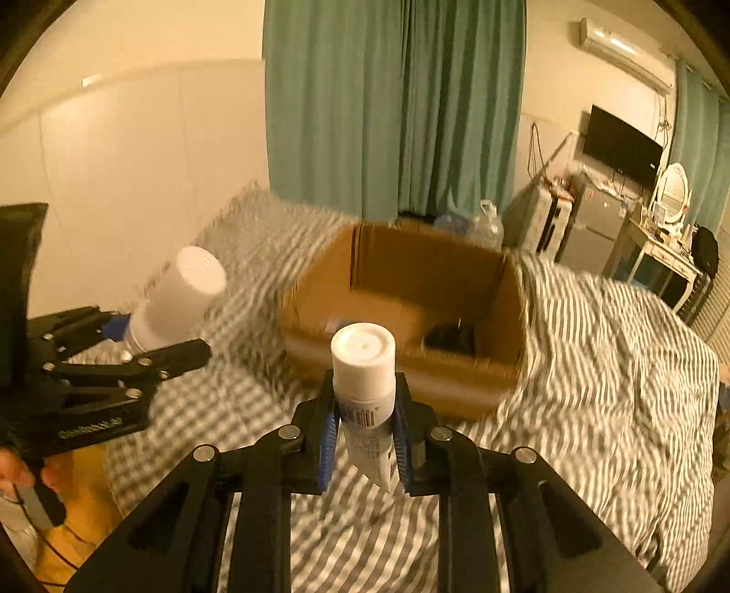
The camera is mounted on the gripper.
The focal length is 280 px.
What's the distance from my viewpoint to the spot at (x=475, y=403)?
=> about 0.301 meters
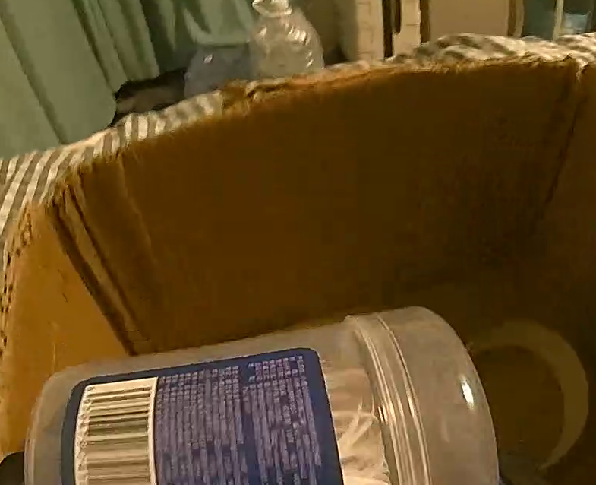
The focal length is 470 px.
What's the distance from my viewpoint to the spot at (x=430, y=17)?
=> about 1.693 meters
